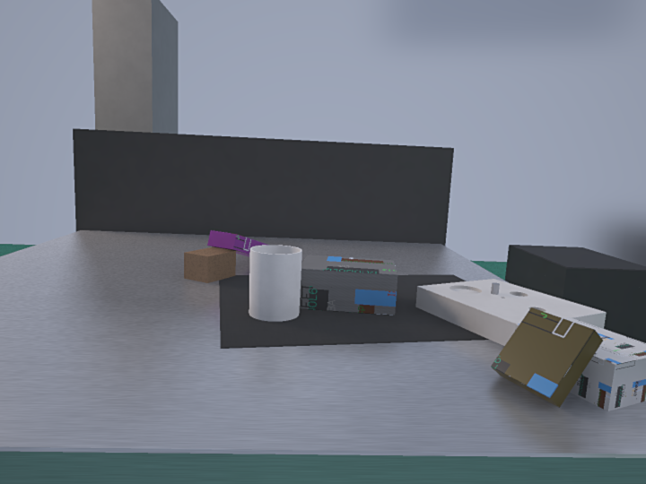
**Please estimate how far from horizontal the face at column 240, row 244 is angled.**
about 90 deg

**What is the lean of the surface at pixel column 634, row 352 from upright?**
about 90 deg

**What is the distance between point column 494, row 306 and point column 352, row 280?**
about 18.5 cm

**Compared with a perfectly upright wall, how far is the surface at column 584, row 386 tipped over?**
about 0 deg

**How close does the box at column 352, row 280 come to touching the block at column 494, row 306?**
about 3.3 cm

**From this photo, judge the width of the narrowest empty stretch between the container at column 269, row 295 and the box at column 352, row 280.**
about 0.5 cm

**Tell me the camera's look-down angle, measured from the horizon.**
about 9 deg

